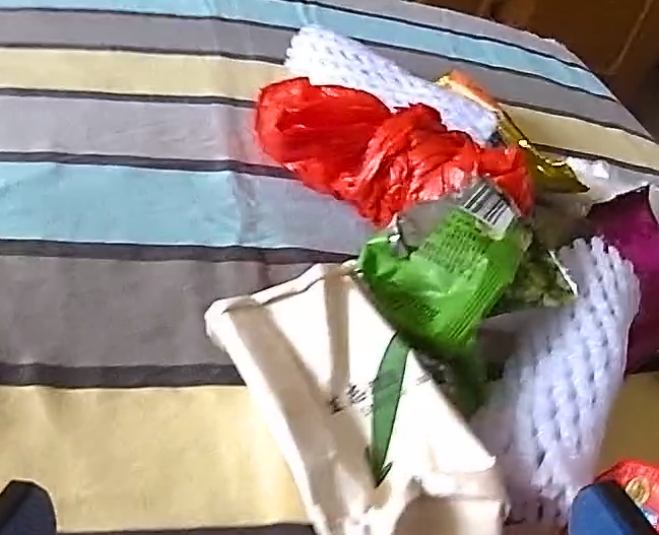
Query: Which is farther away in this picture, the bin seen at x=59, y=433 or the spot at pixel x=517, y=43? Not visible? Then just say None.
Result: None
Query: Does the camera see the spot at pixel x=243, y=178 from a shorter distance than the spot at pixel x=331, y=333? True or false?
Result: false
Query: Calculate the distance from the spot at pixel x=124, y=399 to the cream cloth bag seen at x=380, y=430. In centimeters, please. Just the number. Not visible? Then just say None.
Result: 7.1
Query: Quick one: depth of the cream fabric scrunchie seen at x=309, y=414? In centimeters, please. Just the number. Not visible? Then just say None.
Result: None
